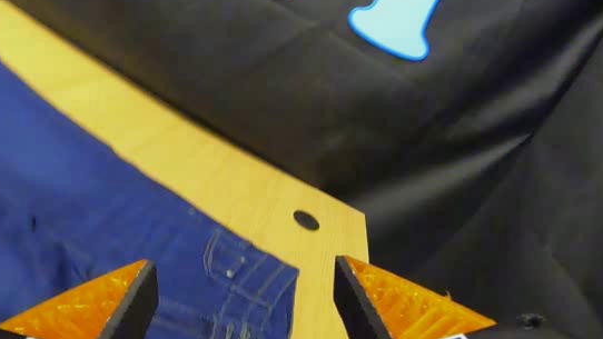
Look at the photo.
farther target (point (254, 115), the yellow wooden table near (227, 189)): point (254, 115)
extra camera distance point (522, 75) compared to point (389, 8): 0.091 m
depth to point (63, 65): 0.568 m
lens-to-point (460, 93) distance: 0.669 m
point (160, 120) distance to camera: 0.641 m
